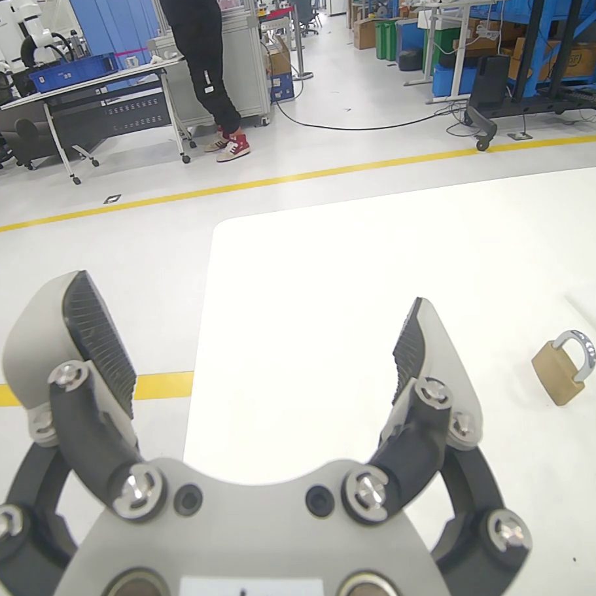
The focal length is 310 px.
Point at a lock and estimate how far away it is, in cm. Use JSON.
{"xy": [564, 368], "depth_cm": 23.8}
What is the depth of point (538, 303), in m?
0.315
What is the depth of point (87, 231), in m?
2.103
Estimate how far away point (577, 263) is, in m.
0.338
